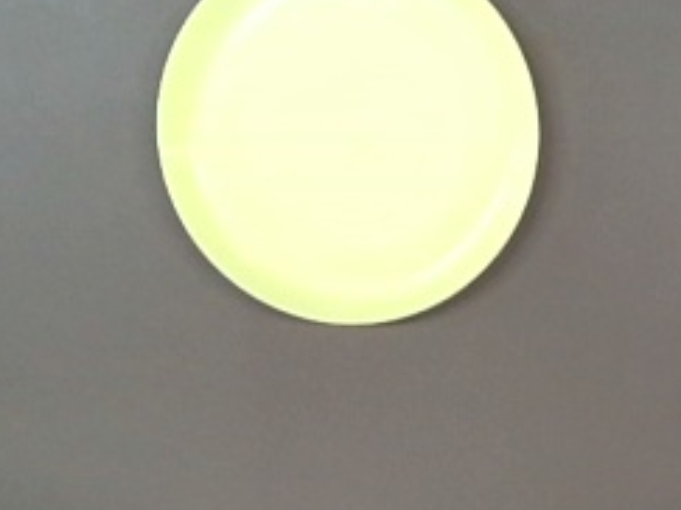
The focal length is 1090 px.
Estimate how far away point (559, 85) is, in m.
0.537
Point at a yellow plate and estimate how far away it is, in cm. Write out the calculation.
Pixel: (348, 113)
Edges: (158, 128), (536, 128)
Apparent size = 536 - 158 = 378 px
Real size: about 18.5 cm
Depth = focal length * real size / apparent size = 1090 * 18.5 / 378 = 53.3 cm
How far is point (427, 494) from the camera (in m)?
0.585
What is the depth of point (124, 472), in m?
0.584
